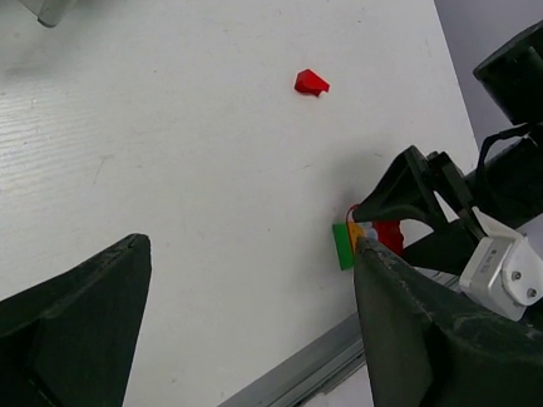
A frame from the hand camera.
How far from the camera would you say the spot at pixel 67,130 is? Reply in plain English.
From the viewpoint of this photo, the spot at pixel 67,130 is 34.2 centimeters away.
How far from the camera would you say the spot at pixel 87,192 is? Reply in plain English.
From the viewpoint of this photo, the spot at pixel 87,192 is 34.5 centimeters away.
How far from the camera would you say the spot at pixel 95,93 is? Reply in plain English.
From the viewpoint of this photo, the spot at pixel 95,93 is 35.9 centimeters away.
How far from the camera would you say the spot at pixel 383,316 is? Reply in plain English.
From the viewpoint of this photo, the spot at pixel 383,316 is 11.0 centimeters away.
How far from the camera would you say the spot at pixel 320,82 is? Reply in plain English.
From the viewpoint of this photo, the spot at pixel 320,82 is 49.5 centimeters away.
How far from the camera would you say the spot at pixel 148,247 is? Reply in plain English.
From the viewpoint of this photo, the spot at pixel 148,247 is 15.1 centimeters away.
